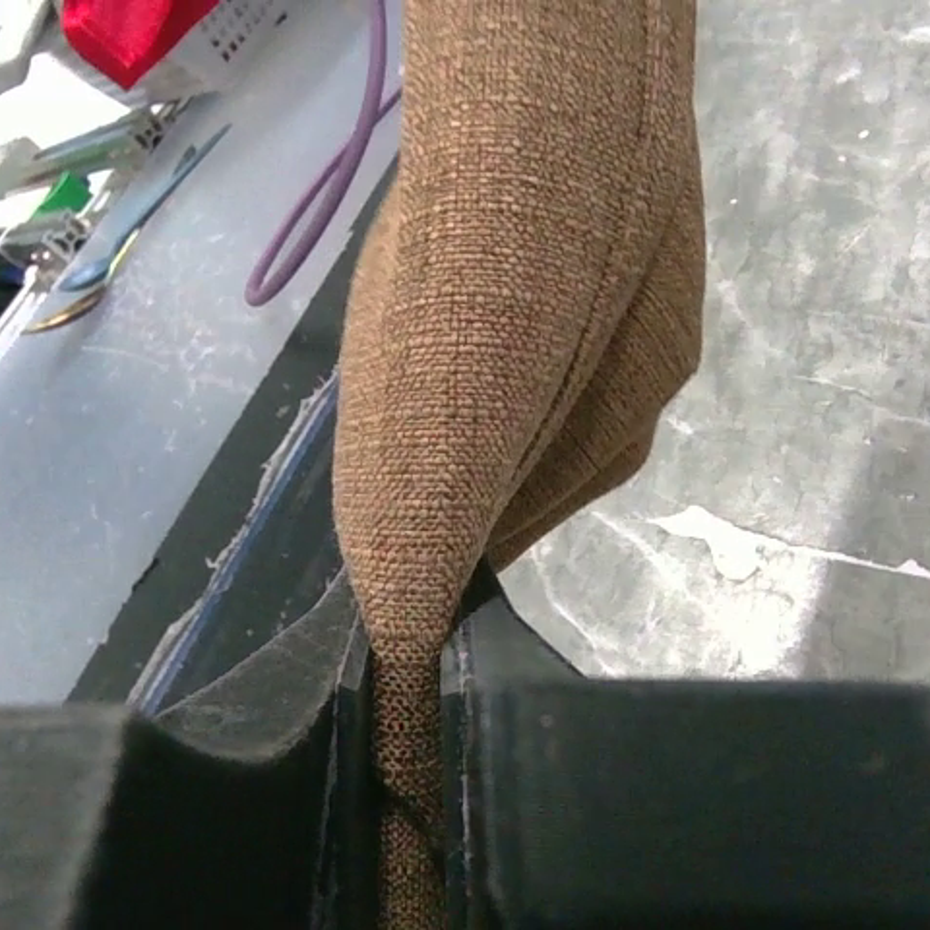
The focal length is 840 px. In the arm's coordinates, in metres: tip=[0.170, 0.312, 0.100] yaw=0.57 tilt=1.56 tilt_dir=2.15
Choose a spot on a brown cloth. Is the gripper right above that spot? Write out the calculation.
Brown cloth: at (520, 353)
Going straight down, the gripper lands at: (636, 734)
Error right in the picture ~ 0.041 m (as if seen from straight overhead; perspective puts the point's pixel left of the landing spot)
Error up in the picture ~ -0.001 m
Picture right, in the arm's axes = (cos(yaw), sin(yaw)) = (cos(0.57), sin(0.57)) = (0.842, 0.540)
Picture up, in the arm's axes = (-sin(yaw), cos(yaw)) = (-0.540, 0.842)
Move = error right * picture right + error up * picture up = 0.041 * (0.842, 0.540) + (-0.001) * (-0.540, 0.842) = (0.035, 0.021) m
Target = tip + move = (0.170, 0.312) + (0.035, 0.021) = (0.205, 0.333) m
Distance to move = sqrt(0.035**2 + 0.021**2) = 0.041 m
Lined up (within 0.02 m)? 0.041 >= 0.02, so no
